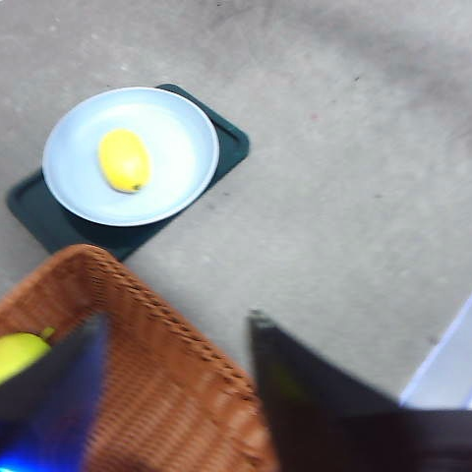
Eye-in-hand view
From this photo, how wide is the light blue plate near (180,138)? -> Around 20.3 centimeters
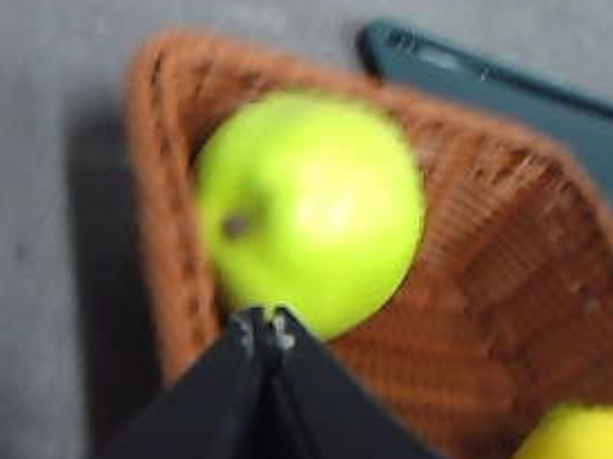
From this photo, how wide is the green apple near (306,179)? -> Around 7.2 centimeters
